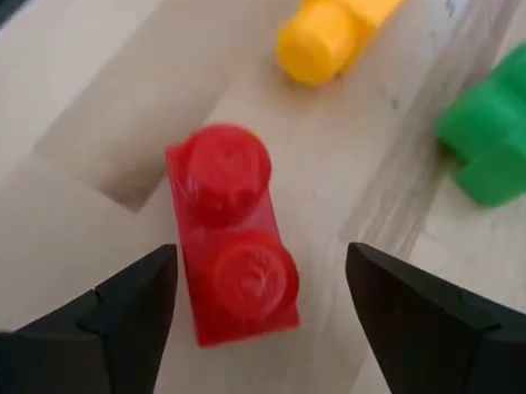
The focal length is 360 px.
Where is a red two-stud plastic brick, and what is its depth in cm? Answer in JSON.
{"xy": [240, 267], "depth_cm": 9.1}
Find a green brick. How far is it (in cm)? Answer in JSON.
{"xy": [509, 126], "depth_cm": 12.3}
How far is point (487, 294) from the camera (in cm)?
13.4
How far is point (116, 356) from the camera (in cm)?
6.3
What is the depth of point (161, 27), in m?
0.15
